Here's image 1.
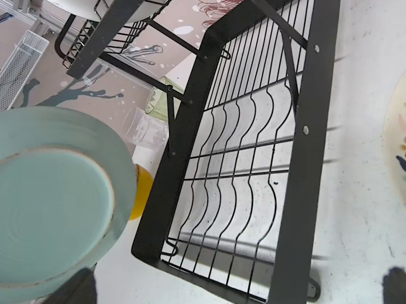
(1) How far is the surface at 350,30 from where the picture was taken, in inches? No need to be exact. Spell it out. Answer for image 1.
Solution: thirteen inches
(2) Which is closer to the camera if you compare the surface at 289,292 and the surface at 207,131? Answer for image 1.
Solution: the surface at 289,292
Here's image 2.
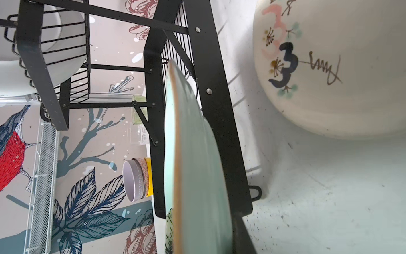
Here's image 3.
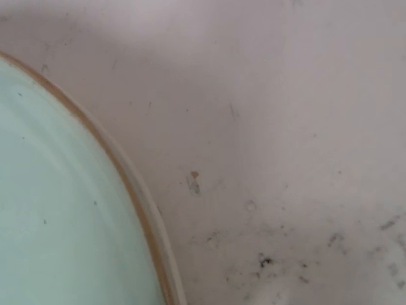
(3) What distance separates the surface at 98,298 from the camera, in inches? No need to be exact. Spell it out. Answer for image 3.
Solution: four inches
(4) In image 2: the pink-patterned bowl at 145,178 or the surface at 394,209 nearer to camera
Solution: the surface at 394,209
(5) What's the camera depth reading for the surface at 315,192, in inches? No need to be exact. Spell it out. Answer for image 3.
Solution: four inches
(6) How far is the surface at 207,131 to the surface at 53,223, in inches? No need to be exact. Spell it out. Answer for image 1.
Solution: eleven inches
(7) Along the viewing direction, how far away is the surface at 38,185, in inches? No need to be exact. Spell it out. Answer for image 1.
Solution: twelve inches
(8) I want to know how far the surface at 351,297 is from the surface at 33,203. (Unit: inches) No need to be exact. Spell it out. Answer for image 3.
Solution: four inches
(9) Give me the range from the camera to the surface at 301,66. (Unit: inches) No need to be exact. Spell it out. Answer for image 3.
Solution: four inches
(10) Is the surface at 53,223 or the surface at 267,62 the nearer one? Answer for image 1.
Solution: the surface at 53,223
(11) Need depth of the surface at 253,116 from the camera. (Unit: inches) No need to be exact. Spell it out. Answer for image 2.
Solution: ten inches
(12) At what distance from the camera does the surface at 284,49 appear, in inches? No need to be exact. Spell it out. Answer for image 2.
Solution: eight inches
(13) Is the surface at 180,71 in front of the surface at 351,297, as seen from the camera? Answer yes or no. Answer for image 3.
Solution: no
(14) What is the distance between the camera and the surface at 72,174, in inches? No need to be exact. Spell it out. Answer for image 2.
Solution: thirty-two inches
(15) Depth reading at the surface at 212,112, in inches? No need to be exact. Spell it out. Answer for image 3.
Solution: four inches
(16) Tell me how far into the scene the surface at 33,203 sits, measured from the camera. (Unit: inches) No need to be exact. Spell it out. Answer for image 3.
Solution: five inches
